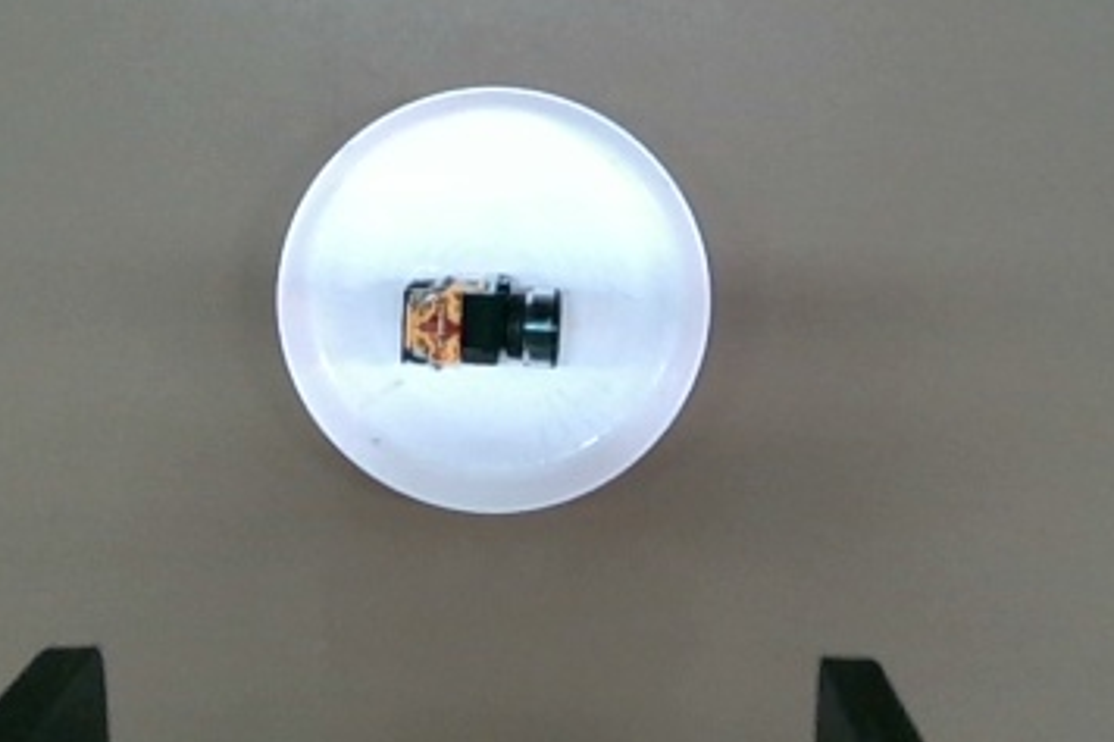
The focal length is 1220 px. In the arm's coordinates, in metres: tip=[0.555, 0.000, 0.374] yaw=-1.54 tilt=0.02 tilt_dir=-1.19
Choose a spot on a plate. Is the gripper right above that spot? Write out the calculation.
Plate: at (480, 183)
Where the gripper would land: (502, 299)
Gap right in the picture: about -0.010 m
Gap up in the picture: about 0.047 m
Picture right, in the arm's axes = (cos(yaw), sin(yaw)) = (cos(-1.54), sin(-1.54)) = (0.031, -1.000)
Picture up, in the arm's axes = (-sin(yaw), cos(yaw)) = (1.000, 0.031)
Move = gap right * picture right + gap up * picture up = -0.010 * (0.031, -1.000) + 0.047 * (1.000, 0.031) = (0.047, 0.011) m
Goal = tip + move = (0.555, 0.000) + (0.047, 0.011) = (0.602, 0.011) m
Distance to move = sqrt(0.047^2 + 0.011^2) = 0.048 m
Lined up (within 0.02 m)? 0.048 >= 0.02, so no
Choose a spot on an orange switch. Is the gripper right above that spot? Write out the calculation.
Orange switch: at (480, 324)
Where the gripper would land: (502, 299)
Gap right in the picture: about -0.010 m
Gap up in the picture: about -0.010 m
Picture right, in the arm's axes = (cos(yaw), sin(yaw)) = (cos(-1.54), sin(-1.54)) = (0.031, -1.000)
Picture up, in the arm's axes = (-sin(yaw), cos(yaw)) = (1.000, 0.031)
Move = gap right * picture right + gap up * picture up = -0.010 * (0.031, -1.000) + (-0.010) * (1.000, 0.031) = (-0.010, 0.010) m
Goal = tip + move = (0.555, 0.000) + (-0.010, 0.010) = (0.545, 0.010) m
Distance to move = sqrt((-0.010)^2 + 0.010^2) = 0.014 m
Lined up (within 0.02 m)? 0.014 < 0.02, so yes
